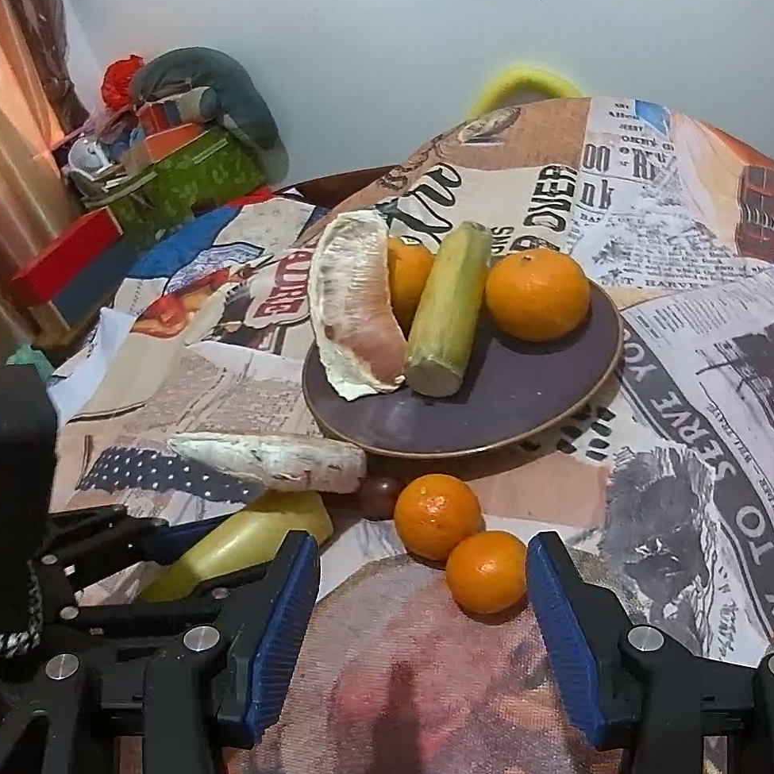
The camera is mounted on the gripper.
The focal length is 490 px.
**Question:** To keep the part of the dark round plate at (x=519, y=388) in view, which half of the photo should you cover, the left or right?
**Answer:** left

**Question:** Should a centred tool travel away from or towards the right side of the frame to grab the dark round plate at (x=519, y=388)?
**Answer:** towards

